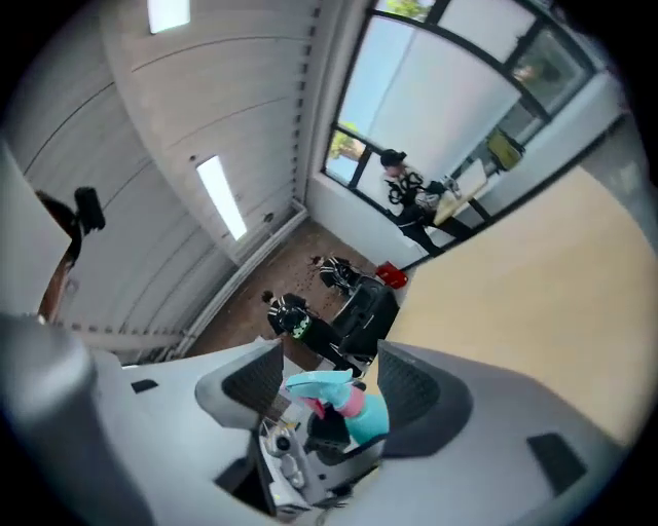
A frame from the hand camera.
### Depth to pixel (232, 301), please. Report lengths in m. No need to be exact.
2.72 m

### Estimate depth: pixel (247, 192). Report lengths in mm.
2002 mm

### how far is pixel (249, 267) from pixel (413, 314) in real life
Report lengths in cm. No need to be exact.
274 cm

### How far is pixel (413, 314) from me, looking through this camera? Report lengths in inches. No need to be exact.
28 in

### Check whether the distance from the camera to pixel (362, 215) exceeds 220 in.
No

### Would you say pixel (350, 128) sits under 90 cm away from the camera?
No

